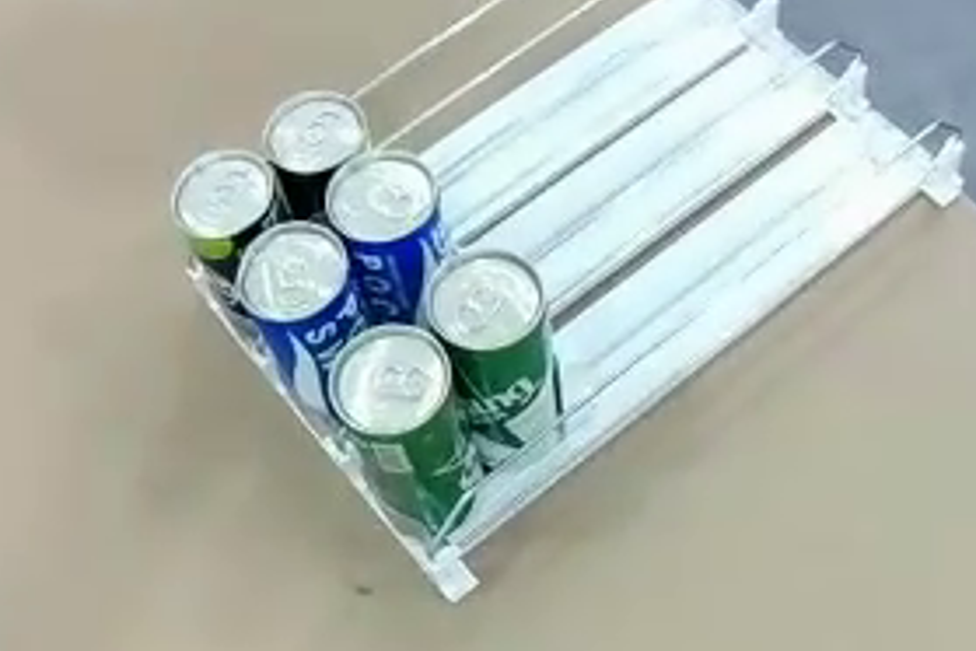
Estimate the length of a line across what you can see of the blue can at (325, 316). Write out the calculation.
Real span ≈ 4.6 cm
Edges: (263, 337), (359, 305)
Apparent span = sqrt((359 - 263)^2 + (337 - 305)^2) = 101 px
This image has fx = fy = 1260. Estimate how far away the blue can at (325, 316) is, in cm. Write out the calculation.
Depth = focal length * real span / apparent span = 1260 * 4.6 / 101 = 57.4 cm
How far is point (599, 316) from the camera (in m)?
0.68
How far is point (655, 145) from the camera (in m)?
0.72
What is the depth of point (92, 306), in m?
0.73
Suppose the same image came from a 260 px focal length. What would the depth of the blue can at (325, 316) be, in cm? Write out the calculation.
Depth = focal length * real span / apparent span = 260 * 4.6 / 101 = 11.8 cm
